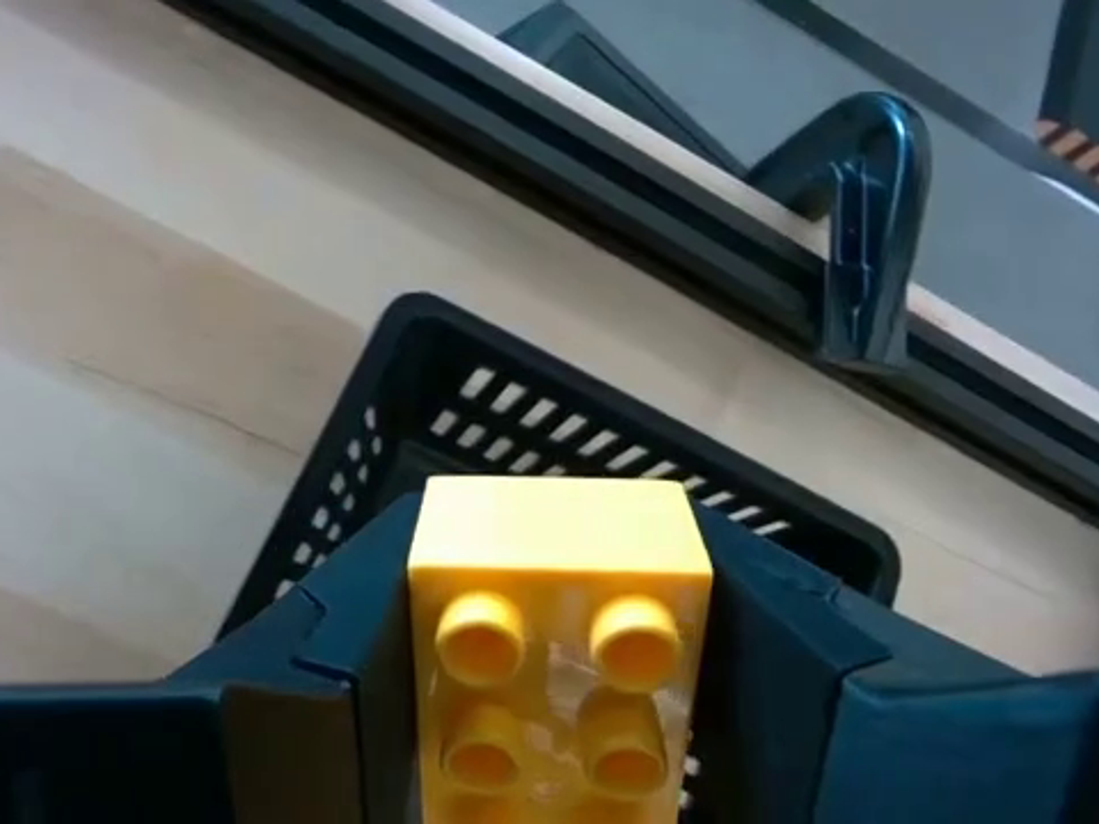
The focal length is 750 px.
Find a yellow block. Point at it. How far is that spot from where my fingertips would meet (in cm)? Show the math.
Where the fingertips would meet: pixel (560, 534), depth ≈ 10.9 cm
Yellow block: pixel (555, 564), depth ≈ 8.2 cm
Ahead = object depth - fingertip depth = 8.2 - 10.9 = -2.7 cm
Right of the fingertips ≈ -0.3 cm
Down from the fingertips ≈ -0.1 cm
Distance = √(ahead² + right² + down²) = √((-2.7)² + (-0.3)² + (-0.1)²) = 2.7 cm
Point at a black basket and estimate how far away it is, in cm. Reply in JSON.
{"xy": [463, 401], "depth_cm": 15.6}
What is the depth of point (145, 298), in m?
0.179
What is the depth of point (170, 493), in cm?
17.1
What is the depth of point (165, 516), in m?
0.170
